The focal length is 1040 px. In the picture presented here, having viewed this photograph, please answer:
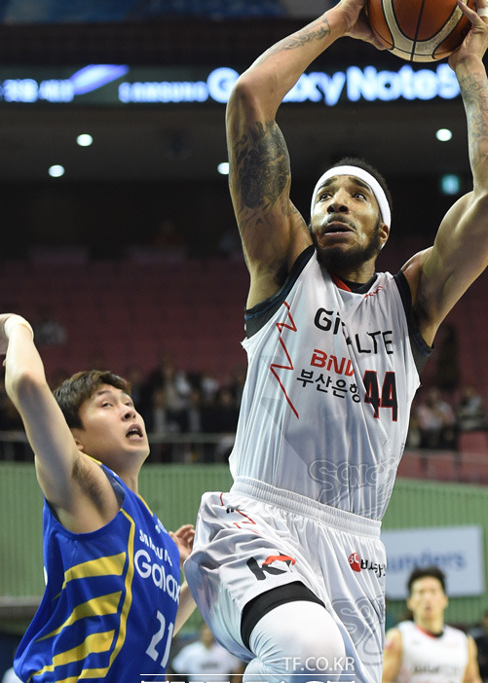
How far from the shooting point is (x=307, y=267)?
3.62 metres

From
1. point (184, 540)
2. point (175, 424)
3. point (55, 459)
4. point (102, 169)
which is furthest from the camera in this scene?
point (102, 169)

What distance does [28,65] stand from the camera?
57.5 ft

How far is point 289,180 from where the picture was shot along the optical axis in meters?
3.66

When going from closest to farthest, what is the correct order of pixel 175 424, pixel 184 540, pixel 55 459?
1. pixel 55 459
2. pixel 184 540
3. pixel 175 424

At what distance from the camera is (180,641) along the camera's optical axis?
14.7 meters

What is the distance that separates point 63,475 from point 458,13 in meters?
2.25

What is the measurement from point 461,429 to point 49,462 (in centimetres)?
1341

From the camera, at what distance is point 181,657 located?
1240cm

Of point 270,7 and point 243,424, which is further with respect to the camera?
point 270,7

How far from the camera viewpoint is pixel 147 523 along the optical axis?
12.7 ft

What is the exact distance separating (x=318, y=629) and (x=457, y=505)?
12.6m

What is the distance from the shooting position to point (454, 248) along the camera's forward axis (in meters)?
3.66

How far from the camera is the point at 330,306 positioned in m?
3.59

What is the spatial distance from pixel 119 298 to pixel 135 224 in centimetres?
420

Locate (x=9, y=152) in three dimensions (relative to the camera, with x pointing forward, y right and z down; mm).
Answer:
(20758, -4679, -3777)

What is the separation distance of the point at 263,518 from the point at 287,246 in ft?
3.09

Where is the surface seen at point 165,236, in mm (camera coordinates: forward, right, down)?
(22149, -1678, -2227)

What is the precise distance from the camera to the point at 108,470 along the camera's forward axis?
369 cm

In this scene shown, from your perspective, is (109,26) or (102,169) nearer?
(109,26)

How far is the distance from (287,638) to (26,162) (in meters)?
19.8

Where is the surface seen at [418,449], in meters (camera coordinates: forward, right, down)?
(15.56, 2.60, 1.62)

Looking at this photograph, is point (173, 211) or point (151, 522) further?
point (173, 211)
